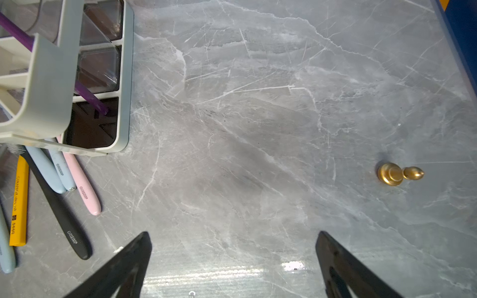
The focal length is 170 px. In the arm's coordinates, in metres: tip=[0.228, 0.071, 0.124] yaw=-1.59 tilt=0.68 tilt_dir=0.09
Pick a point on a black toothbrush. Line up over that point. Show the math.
Black toothbrush: at (75, 235)
Spot straight below the gripper: (241, 209)
Error right in the picture ≈ -0.206 m
Error up in the picture ≈ -0.031 m
Picture right, in the arm's axes = (cos(yaw), sin(yaw)) = (cos(-1.59), sin(-1.59)) = (-0.019, -1.000)
Picture up, in the arm's axes = (-sin(yaw), cos(yaw)) = (1.000, -0.019)
Move = error right * picture right + error up * picture up = -0.206 * (-0.019, -1.000) + (-0.031) * (1.000, -0.019) = (-0.027, 0.207) m
Target = tip + move = (0.228, 0.071) + (-0.027, 0.207) = (0.201, 0.278) m
Distance to move = sqrt((-0.027)^2 + 0.207^2) = 0.209 m
Lined up already (within 0.02 m)? 0.209 >= 0.02, so no
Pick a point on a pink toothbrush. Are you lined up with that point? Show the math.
Pink toothbrush: at (87, 191)
Spot straight below the gripper: (241, 209)
Error right in the picture ≈ -0.200 m
Error up in the picture ≈ 0.018 m
Picture right, in the arm's axes = (cos(yaw), sin(yaw)) = (cos(-1.59), sin(-1.59)) = (-0.019, -1.000)
Picture up, in the arm's axes = (-sin(yaw), cos(yaw)) = (1.000, -0.019)
Move = error right * picture right + error up * picture up = -0.200 * (-0.019, -1.000) + 0.018 * (1.000, -0.019) = (0.022, 0.200) m
Target = tip + move = (0.228, 0.071) + (0.022, 0.200) = (0.250, 0.271) m
Distance to move = sqrt(0.022^2 + 0.200^2) = 0.201 m
Lined up (within 0.02 m)? 0.201 >= 0.02, so no
